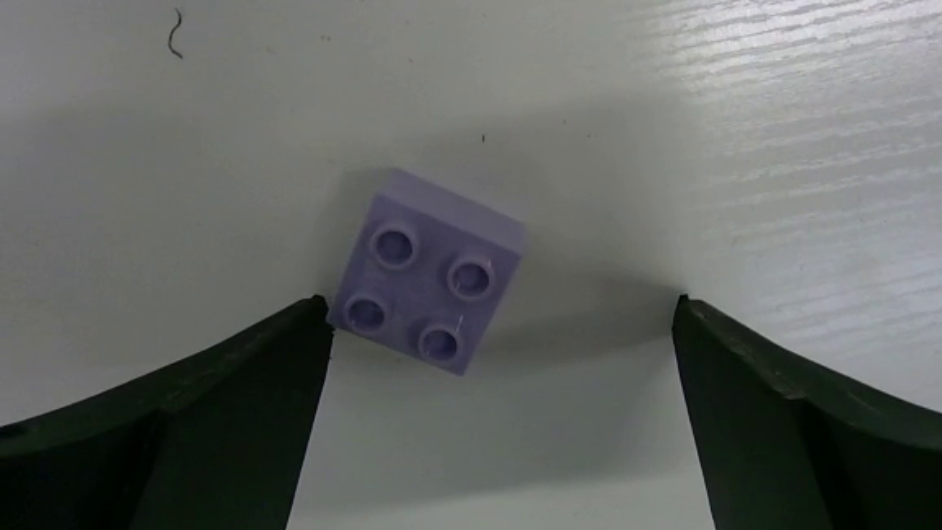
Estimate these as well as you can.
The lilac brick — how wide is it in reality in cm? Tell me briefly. Maybe 3.0 cm.
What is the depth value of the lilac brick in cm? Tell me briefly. 12.6 cm from the camera.
